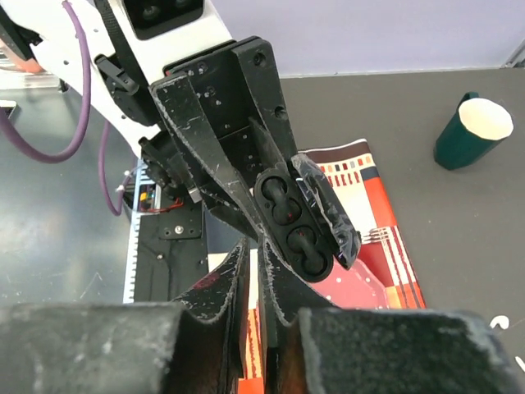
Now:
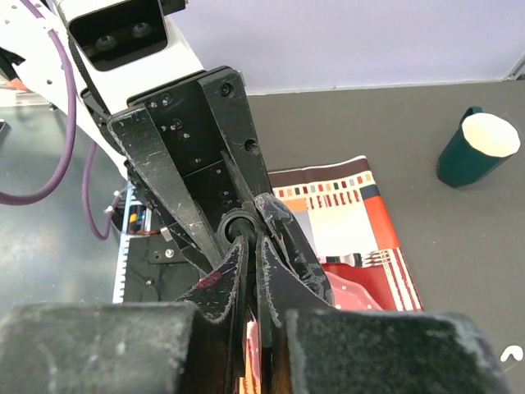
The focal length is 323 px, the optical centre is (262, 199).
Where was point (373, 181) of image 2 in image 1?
[373, 163]
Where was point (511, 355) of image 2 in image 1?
[498, 324]
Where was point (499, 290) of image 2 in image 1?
[489, 265]
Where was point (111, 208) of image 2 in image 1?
[122, 187]
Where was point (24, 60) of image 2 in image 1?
[41, 40]
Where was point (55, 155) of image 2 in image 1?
[66, 136]
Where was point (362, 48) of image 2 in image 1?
[365, 35]
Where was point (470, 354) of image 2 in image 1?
on the gripper
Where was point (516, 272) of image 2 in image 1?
[505, 249]
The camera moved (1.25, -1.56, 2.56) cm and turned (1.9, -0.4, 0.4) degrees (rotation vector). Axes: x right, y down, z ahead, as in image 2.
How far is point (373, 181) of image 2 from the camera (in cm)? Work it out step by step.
Match in image 1: (373, 163)
Lens distortion: small
Corrected for the turn = (373, 163) rotated by (-1.9, 0.4, -0.4) degrees = (375, 173)
Shift in y = 173 − 181 = -8 px, too small to triangulate
Depth by eye ≈ 55.4 cm
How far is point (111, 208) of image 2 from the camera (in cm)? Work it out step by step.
Match in image 1: (122, 187)
Lens distortion: small
Corrected for the turn = (122, 187) rotated by (-1.9, 0.4, -0.4) degrees = (125, 199)
Shift in x = 125 − 111 = 14 px
Pixels from centre = 125 − 262 = -137 px
Depth = (focal length × move right − pixels from centre × move ahead) / shift = (323 × 1.25 − (-137) × 2.56) / 14 = (403.75 − (-350.72)) / 14 = 754.47 / 14 = 53.9 cm
